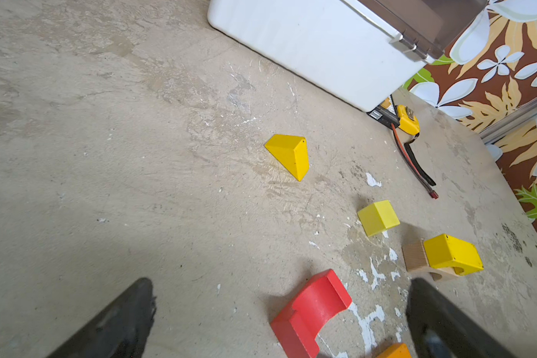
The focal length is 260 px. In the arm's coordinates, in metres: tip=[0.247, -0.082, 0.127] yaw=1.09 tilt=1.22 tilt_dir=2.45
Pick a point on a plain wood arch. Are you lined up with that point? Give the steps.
Plain wood arch: pixel (413, 255)
Going straight down, the gripper lands at: (188, 336)
Error right in the picture ≈ 0.250 m
Error up in the picture ≈ 0.085 m
Picture right, in the arm's axes = (cos(yaw), sin(yaw)) = (cos(1.09), sin(1.09)) = (0.462, 0.887)
Picture up, in the arm's axes = (-sin(yaw), cos(yaw)) = (-0.887, 0.462)
Move = error right × picture right + error up × picture up = 0.250 × (0.462, 0.887) + 0.085 × (-0.887, 0.462) = (0.040, 0.261) m
New position = tip + move = (0.247, -0.082) + (0.040, 0.261) = (0.287, 0.179) m
Distance to move = √(0.040² + 0.261²) = 0.264 m
Lined up (within 0.02 m)? 0.264 ≥ 0.02, so no
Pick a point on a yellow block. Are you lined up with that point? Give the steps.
Yellow block: pixel (452, 253)
Going straight down, the gripper lands at: (188, 336)
Error right in the picture ≈ 0.252 m
Error up in the picture ≈ 0.074 m
Picture right, in the arm's axes = (cos(yaw), sin(yaw)) = (cos(1.09), sin(1.09)) = (0.462, 0.887)
Picture up, in the arm's axes = (-sin(yaw), cos(yaw)) = (-0.887, 0.462)
Move = error right × picture right + error up × picture up = 0.252 × (0.462, 0.887) + 0.074 × (-0.887, 0.462) = (0.051, 0.258) m
New position = tip + move = (0.247, -0.082) + (0.051, 0.258) = (0.298, 0.176) m
Distance to move = √(0.051² + 0.258²) = 0.263 m
Lined up (within 0.02 m)? 0.263 ≥ 0.02, so no
